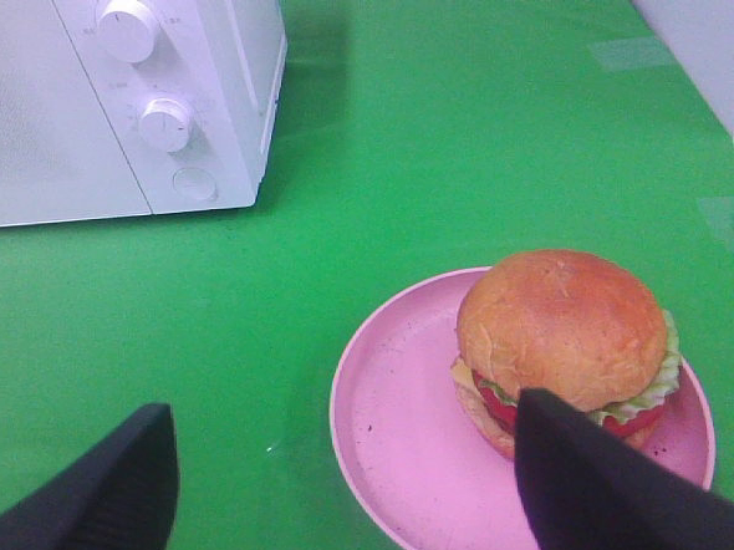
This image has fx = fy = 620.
**Question:** Is the gap between the fingertips and the pink plate at [398, 436] smaller than 20 centimetres?
**Answer:** No

**Question:** How far sideways must you move the gripper to be aligned with the burger at [559, 336]? No need to be exact. Tell me briefly.
**Answer:** Looks like 11 centimetres to the right.

**Question:** what is distance of the burger at [559, 336] to the camera
No need to be exact. Tell me briefly.
**Answer:** Close to 30 centimetres.

